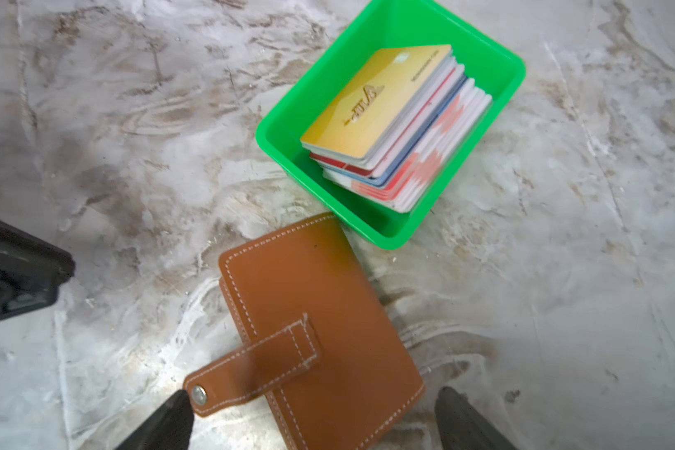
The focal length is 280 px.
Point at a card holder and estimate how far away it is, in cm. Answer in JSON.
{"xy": [323, 355], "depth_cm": 13.0}
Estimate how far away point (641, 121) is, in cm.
19.1
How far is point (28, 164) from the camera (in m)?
0.189
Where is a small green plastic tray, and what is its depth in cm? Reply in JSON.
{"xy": [394, 23], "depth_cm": 17.9}
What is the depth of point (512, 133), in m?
0.190
